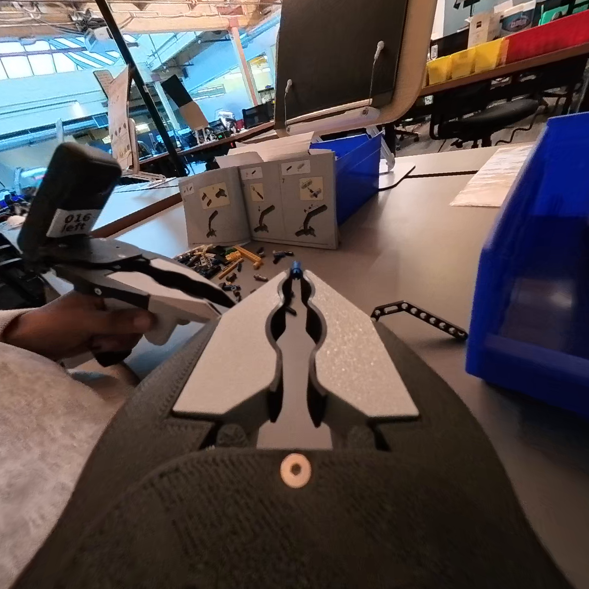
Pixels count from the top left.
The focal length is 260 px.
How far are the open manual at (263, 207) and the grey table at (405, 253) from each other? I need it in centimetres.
24.1 cm.

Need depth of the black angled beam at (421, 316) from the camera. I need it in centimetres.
21.1 cm.

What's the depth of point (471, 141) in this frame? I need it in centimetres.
210.7 cm.

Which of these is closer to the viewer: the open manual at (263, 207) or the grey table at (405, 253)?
The grey table.

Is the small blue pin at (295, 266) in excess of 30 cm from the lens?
No.

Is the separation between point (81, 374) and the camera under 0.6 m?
Yes.

